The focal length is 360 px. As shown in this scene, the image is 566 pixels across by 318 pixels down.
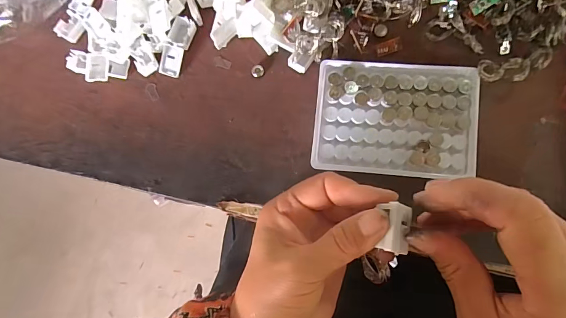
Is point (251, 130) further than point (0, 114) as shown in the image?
No

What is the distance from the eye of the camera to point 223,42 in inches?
12.92

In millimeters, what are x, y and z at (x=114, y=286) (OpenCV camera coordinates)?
(-493, 377, 1050)

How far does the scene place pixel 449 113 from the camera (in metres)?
0.286

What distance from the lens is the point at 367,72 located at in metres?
0.302

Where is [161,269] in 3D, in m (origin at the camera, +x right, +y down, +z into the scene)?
(-0.351, 0.323, 1.039)

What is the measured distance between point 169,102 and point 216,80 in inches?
1.95

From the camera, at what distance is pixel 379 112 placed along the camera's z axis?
0.976 feet

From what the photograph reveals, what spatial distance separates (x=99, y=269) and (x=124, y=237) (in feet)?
0.417

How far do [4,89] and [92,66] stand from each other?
0.401 feet

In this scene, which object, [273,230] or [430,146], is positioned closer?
[273,230]

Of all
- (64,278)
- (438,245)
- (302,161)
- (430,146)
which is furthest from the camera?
(64,278)

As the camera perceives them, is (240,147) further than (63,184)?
No

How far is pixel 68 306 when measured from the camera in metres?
1.069

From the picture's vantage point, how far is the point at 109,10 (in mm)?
349

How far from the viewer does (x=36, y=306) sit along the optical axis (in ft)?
3.583

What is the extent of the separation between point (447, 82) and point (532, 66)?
76 millimetres

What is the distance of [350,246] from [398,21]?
0.739 feet

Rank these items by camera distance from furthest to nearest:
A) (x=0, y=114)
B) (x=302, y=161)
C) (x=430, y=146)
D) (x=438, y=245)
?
1. (x=0, y=114)
2. (x=302, y=161)
3. (x=430, y=146)
4. (x=438, y=245)

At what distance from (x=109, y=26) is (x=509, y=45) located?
35.3 cm

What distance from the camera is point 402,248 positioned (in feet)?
0.624

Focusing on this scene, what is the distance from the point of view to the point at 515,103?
11.78 inches

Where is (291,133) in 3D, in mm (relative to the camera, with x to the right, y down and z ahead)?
(8, -23, 320)
